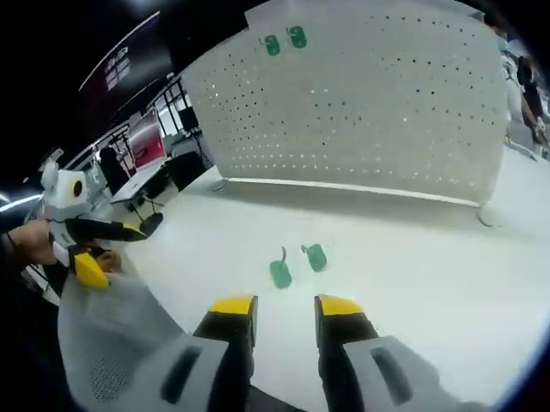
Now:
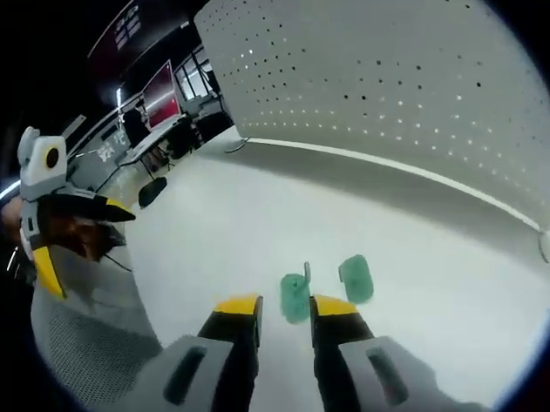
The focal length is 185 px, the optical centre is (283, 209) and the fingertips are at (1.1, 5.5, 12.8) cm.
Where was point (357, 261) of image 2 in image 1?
[316, 246]
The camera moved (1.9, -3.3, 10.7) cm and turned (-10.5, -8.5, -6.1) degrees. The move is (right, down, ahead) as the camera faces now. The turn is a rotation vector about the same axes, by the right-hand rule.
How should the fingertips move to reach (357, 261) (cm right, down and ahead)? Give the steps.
Match in image 1: (316, 246)
Lens distortion: too large to triangulate
Depth by eye ≈ 15.0 cm
Right of the camera ≈ 6.6 cm
Down from the camera ≈ 4.6 cm
From the fingertips = (right, down, depth) - fingertips = (6.6, 4.6, 15.0) - (1.1, 5.5, 12.8) = (5.5, -0.9, 2.2) cm
Would the fingertips close on that exact spot? no
